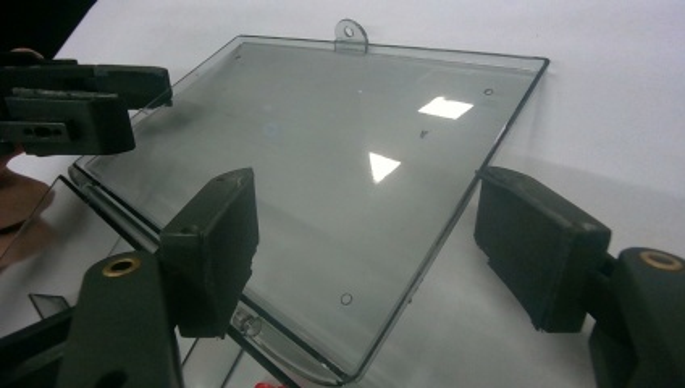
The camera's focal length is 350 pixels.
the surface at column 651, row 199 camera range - 0.099 metres
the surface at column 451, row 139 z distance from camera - 0.135 metres
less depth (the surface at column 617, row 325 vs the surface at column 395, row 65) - the surface at column 617, row 325
